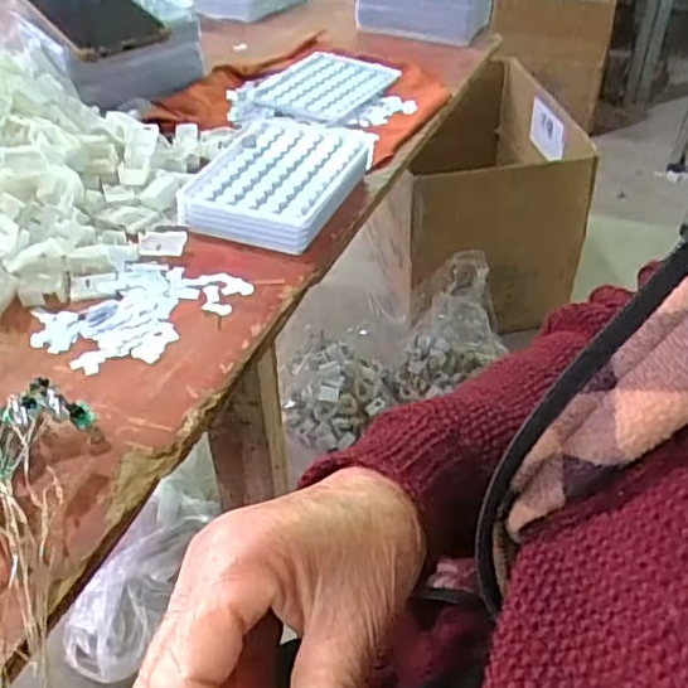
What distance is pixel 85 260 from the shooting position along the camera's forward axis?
0.458 metres

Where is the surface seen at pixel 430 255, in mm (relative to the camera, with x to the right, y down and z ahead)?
(129, -133, 1099)

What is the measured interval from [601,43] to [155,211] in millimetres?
1549

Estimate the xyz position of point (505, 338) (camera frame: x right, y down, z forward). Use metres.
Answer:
(0.269, -0.009, 1.223)

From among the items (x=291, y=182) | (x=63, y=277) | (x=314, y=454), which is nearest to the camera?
(x=63, y=277)

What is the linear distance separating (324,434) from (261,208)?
559 millimetres

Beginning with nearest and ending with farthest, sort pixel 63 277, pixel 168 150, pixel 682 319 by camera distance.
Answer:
1. pixel 682 319
2. pixel 63 277
3. pixel 168 150

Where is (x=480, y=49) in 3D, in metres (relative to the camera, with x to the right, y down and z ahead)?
(0.147, -0.316, 0.791)

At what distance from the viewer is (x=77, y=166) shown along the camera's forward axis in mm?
523

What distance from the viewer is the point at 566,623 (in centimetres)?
20.2

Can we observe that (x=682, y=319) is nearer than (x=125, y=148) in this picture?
Yes

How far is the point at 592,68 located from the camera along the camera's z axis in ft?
5.616

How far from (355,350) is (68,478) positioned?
0.736m

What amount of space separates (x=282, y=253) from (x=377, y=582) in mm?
282

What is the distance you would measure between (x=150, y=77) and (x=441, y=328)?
53.4 centimetres

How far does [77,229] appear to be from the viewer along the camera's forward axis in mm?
467

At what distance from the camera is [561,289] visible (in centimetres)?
121.8

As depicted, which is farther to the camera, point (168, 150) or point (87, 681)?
point (87, 681)

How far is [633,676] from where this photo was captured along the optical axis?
0.178 metres

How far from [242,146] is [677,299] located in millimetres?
416

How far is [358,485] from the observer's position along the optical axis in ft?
0.882

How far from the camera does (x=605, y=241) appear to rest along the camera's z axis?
1595mm

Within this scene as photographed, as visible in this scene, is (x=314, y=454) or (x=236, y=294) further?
(x=314, y=454)
